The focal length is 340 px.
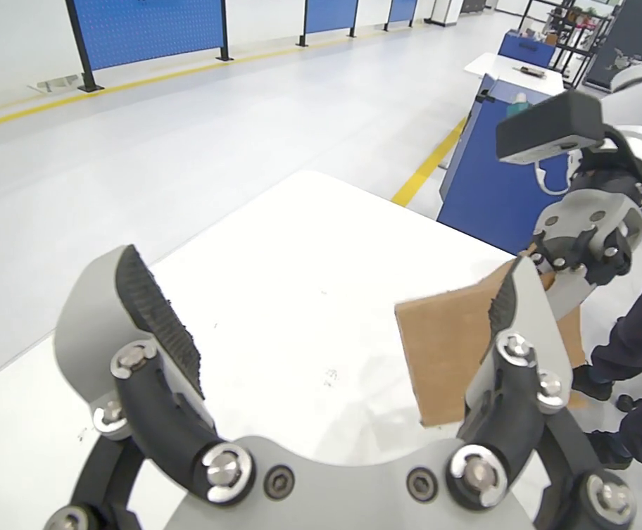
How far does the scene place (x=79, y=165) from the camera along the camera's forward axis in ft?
5.889

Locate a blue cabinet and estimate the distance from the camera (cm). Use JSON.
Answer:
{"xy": [473, 180], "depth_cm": 109.6}

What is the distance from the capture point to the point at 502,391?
0.245 feet

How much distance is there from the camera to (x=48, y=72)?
7.135 feet

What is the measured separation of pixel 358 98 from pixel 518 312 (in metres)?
3.242

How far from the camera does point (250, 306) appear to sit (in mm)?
487

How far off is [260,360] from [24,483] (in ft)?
0.815

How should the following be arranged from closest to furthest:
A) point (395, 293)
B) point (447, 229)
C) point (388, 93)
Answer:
1. point (395, 293)
2. point (447, 229)
3. point (388, 93)

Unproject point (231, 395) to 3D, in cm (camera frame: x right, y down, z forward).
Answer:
(-10.2, 14.9, 39.7)

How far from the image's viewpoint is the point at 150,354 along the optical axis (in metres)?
0.079

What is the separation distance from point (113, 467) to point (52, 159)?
230.3cm

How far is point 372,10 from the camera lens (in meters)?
4.690

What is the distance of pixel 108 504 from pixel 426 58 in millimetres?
5297

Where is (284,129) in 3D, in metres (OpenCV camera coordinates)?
(-0.257, -0.959, 2.356)

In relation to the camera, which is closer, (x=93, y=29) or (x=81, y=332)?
(x=81, y=332)

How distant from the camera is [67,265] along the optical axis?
1340mm

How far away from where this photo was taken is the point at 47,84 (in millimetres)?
2310

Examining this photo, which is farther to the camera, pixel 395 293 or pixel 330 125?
pixel 330 125
